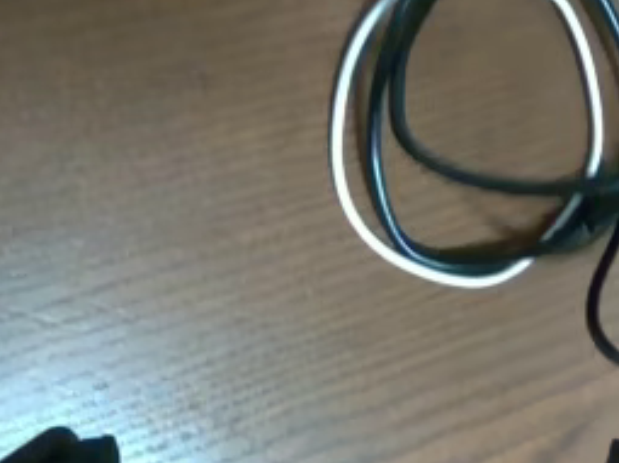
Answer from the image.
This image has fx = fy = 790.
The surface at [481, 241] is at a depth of 250 mm.
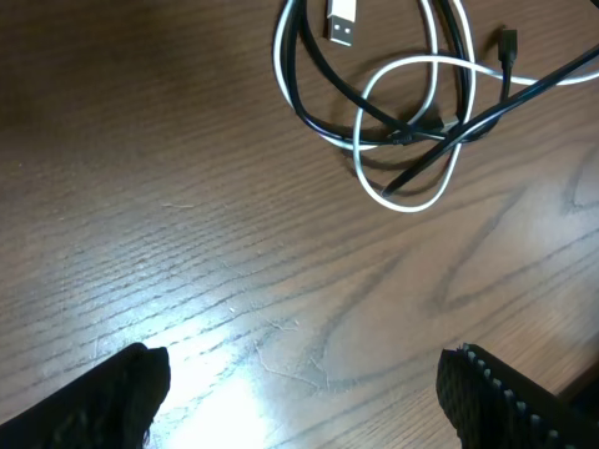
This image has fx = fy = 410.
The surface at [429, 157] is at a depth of 236 mm.
